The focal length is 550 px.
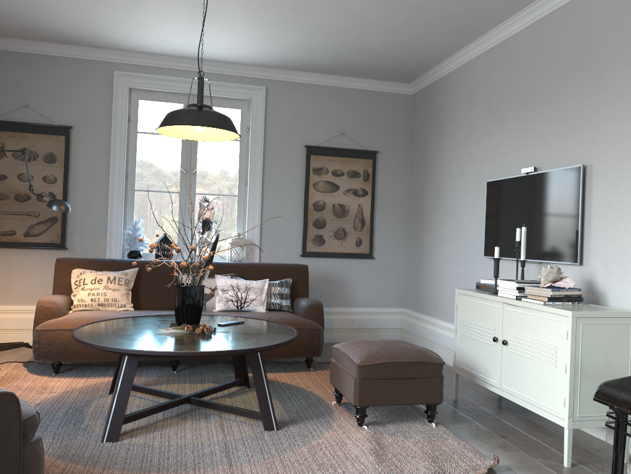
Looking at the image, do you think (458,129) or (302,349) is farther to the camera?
(458,129)

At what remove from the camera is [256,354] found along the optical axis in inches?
119

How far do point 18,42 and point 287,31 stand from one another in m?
2.47

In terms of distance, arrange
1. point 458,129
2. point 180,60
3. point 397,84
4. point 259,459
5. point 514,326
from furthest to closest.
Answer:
point 397,84 > point 180,60 > point 458,129 > point 514,326 > point 259,459

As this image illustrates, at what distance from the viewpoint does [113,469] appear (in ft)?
7.89

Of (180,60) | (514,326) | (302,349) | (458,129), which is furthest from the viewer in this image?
(180,60)

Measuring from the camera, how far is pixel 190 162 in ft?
17.6

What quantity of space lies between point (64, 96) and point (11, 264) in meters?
1.60

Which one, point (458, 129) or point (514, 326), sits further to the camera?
point (458, 129)

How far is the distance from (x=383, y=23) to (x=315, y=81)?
1495 mm

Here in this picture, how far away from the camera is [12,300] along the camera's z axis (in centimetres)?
494

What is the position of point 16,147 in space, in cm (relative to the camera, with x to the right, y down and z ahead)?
(-269, -77, 491)

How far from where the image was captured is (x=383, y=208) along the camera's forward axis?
5808 mm

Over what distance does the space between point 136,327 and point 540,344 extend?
2.30m

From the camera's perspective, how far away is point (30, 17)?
4.37m

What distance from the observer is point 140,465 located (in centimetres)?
247

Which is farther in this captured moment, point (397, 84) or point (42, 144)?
point (397, 84)

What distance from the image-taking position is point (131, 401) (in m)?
3.37

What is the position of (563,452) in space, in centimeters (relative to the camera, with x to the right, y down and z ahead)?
(129, 114, 284)

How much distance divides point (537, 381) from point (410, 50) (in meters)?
3.07

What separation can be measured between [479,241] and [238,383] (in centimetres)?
223

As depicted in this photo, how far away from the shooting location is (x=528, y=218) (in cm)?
379

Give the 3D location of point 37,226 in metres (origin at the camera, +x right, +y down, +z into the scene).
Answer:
(-2.52, -0.06, 4.96)
